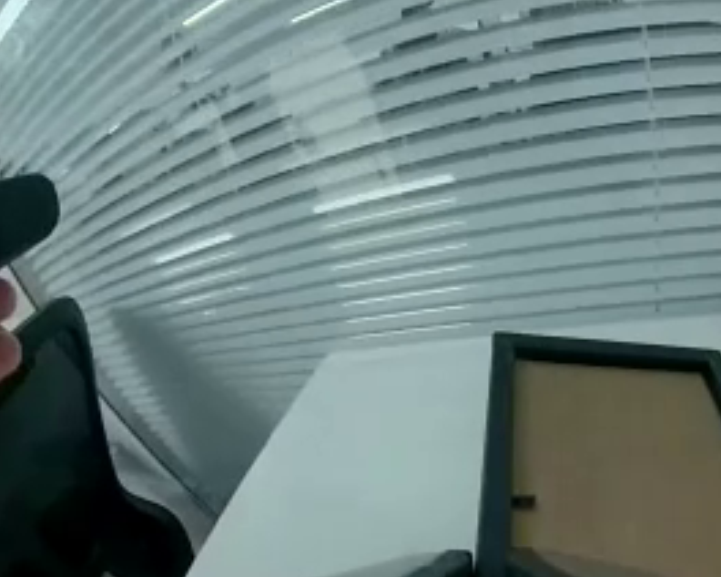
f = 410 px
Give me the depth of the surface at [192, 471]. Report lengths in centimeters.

86.4 cm

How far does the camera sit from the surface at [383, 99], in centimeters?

35.4 cm

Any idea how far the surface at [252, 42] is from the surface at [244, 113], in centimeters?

6.6 cm

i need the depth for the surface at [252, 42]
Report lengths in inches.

14.4 in

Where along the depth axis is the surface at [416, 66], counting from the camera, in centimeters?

33.1 cm

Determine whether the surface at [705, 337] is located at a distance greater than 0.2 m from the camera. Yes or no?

Yes

